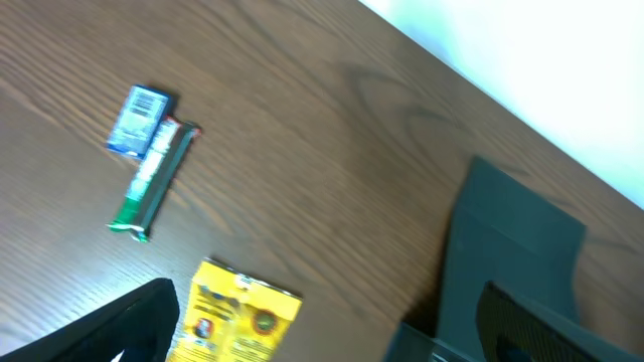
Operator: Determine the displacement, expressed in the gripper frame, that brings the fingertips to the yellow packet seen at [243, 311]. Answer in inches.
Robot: left 3 inches, then down 8 inches, then forward 7 inches
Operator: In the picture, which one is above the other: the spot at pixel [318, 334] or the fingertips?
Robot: the fingertips
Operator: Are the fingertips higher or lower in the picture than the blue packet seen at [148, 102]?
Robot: lower
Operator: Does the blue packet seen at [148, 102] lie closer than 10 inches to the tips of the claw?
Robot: no
